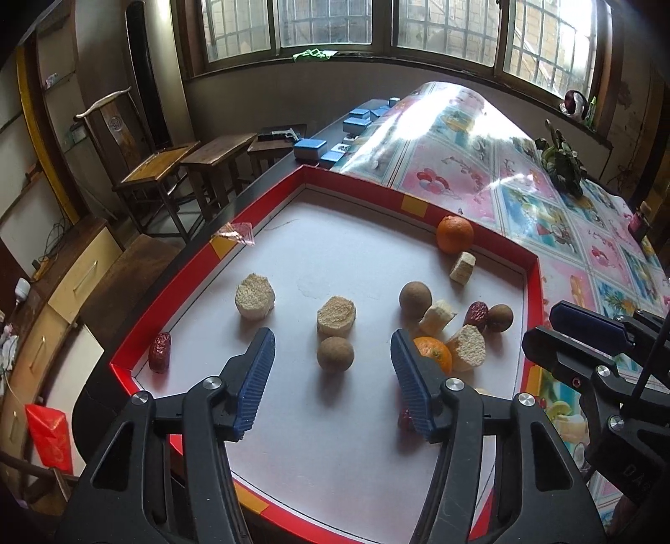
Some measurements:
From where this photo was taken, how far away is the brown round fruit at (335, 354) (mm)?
140
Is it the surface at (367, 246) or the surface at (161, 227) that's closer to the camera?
surface at (367, 246)
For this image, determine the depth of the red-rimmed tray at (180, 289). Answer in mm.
170
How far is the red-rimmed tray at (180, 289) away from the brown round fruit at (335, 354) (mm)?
124
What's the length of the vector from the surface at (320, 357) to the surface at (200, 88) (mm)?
1916
